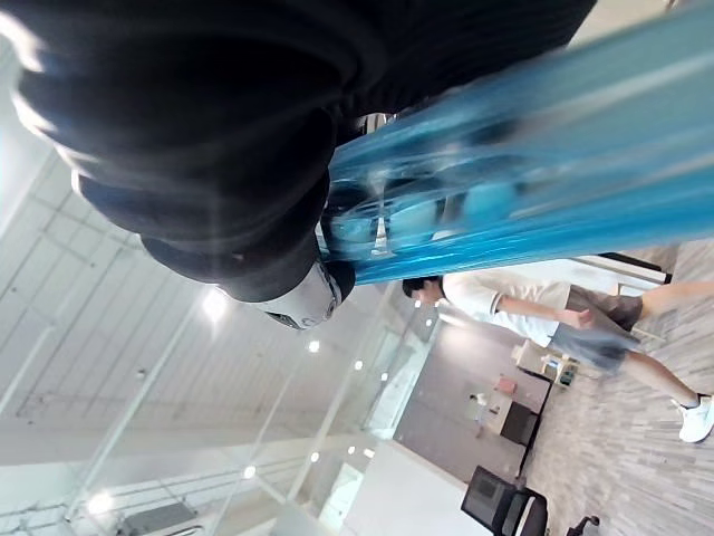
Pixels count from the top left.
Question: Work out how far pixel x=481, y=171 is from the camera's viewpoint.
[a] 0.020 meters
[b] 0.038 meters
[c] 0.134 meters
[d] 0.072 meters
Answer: c

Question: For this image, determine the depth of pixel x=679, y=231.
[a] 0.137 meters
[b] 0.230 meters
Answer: a

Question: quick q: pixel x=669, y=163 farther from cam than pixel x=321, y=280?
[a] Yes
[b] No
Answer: b

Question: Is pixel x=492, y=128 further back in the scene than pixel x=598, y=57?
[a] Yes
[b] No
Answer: a

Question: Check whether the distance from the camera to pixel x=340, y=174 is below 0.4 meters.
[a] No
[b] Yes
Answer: b

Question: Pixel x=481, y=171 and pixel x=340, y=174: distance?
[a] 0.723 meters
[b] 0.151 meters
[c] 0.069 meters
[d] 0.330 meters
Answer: c

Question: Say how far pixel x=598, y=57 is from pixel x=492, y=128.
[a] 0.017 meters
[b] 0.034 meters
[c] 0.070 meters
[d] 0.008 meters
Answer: b

